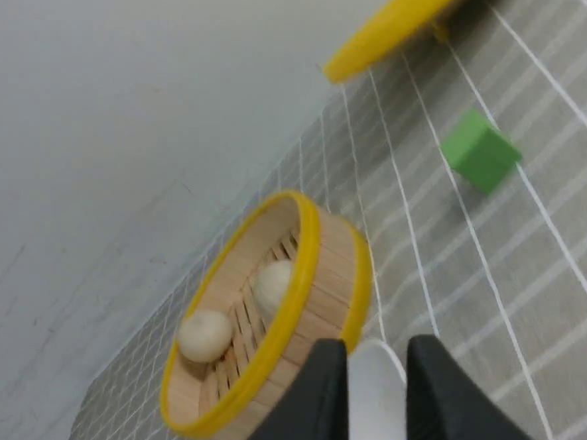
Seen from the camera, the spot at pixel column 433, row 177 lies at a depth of 19.1 inches.
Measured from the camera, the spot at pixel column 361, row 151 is 25.1 inches away.
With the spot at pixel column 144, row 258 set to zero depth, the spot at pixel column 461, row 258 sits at -21.6 inches.
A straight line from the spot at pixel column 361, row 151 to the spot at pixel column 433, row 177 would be 6.4 inches long.
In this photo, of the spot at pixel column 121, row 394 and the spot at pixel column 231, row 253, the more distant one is the spot at pixel column 121, row 394.
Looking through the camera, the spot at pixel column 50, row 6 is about 29.2 inches away.
